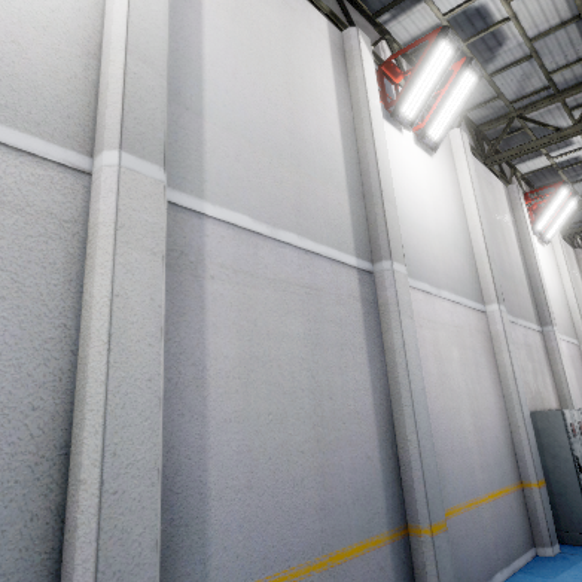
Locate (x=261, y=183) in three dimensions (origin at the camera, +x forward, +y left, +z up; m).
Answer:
(4.89, 0.33, 1.14)

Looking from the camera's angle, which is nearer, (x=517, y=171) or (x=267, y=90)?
(x=267, y=90)

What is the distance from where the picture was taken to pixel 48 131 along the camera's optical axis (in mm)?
3113

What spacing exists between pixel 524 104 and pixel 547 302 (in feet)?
16.1

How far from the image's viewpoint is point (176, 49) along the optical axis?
430 cm

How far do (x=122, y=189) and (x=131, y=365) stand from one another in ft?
4.01

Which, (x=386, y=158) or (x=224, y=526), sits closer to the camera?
(x=224, y=526)

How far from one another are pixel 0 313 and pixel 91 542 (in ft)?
4.55

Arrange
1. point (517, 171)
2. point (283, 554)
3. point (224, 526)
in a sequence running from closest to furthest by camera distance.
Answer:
point (224, 526)
point (283, 554)
point (517, 171)

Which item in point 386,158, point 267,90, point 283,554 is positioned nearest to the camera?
point 283,554

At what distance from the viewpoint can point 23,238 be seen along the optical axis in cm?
285

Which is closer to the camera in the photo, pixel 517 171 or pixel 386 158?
pixel 386 158

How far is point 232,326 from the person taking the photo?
4.15 metres

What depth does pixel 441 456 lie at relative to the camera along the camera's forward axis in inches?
263

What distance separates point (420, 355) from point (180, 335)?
164 inches

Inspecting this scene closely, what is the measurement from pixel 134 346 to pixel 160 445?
0.67m

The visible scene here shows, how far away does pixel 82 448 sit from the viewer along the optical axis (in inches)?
109

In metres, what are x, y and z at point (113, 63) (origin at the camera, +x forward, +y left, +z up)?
(3.47, 1.39, 1.78)

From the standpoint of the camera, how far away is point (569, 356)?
46.1 ft

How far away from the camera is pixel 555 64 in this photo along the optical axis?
1042 centimetres

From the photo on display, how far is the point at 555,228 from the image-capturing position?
14.8 meters

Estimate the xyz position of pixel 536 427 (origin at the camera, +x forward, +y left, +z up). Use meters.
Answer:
(9.63, -4.52, -2.50)

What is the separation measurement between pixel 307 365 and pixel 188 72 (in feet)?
10.2
